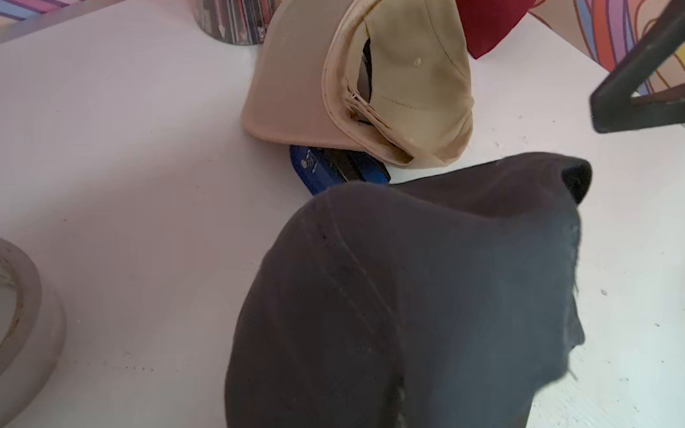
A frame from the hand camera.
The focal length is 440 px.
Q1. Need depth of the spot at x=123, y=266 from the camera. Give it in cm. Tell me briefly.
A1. The estimated depth of the spot at x=123, y=266 from the camera is 33.5 cm.

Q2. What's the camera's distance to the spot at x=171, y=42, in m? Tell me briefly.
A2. The spot at x=171, y=42 is at a depth of 0.441 m.

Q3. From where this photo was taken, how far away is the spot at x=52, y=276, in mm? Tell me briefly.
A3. From where the picture was taken, the spot at x=52, y=276 is about 327 mm away.

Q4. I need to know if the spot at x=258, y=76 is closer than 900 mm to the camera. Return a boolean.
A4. true

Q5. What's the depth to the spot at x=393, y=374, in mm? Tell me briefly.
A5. From the viewpoint of this photo, the spot at x=393, y=374 is 93 mm away.

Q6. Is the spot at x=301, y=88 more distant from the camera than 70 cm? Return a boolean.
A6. false

